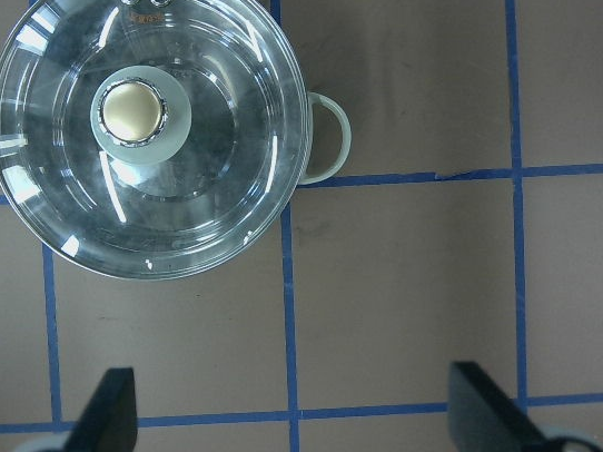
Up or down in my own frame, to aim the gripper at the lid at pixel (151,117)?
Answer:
Up.
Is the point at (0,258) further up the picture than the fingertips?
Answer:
Yes.
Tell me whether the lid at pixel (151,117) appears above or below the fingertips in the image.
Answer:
Above.
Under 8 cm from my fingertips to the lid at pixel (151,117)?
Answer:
No.
